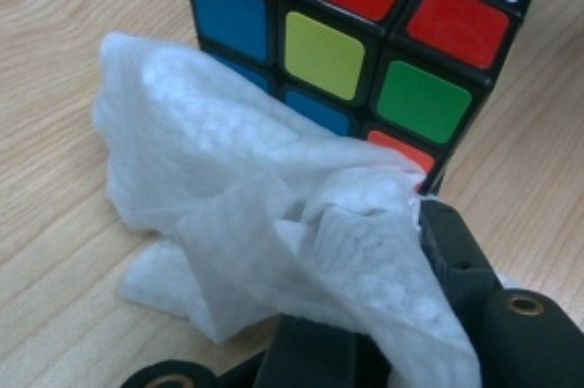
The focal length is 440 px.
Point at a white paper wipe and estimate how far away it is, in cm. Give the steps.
Location: (278, 203)
Opposite edges: (247, 324), (364, 141)
Size in pixels = sqrt((364 - 247)^2 + (324 - 141)^2) = 217 px
True size ≈ 4.0 cm
Distance from the camera = focal length * true size / size in pixels = 440 * 4.0 / 217 = 8.1 cm
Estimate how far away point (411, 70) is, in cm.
6.7
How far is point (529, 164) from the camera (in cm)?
13.2
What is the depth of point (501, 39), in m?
0.062
